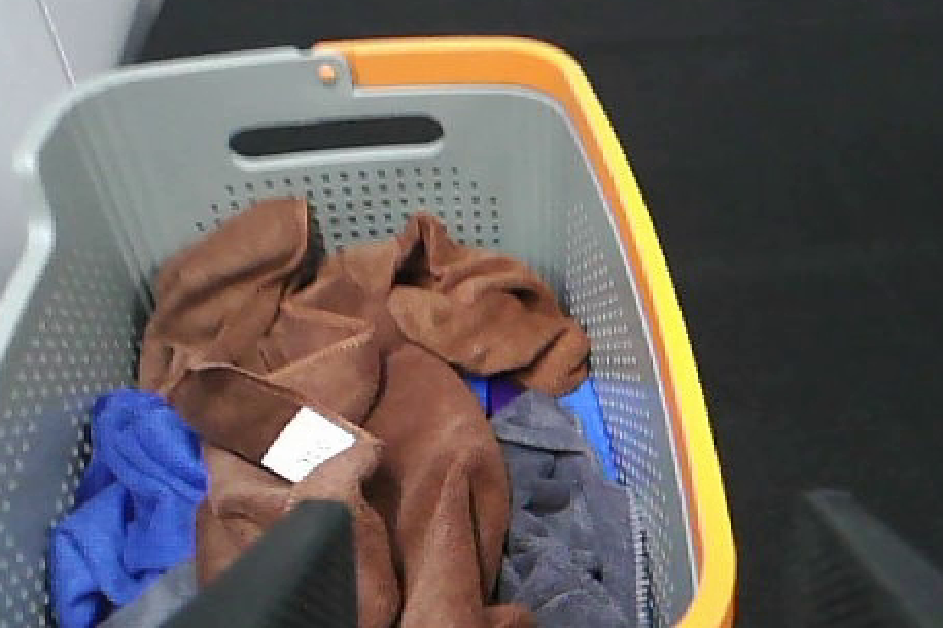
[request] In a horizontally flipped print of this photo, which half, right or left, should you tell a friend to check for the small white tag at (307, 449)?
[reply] Right
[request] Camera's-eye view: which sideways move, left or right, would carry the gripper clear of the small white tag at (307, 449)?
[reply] Right
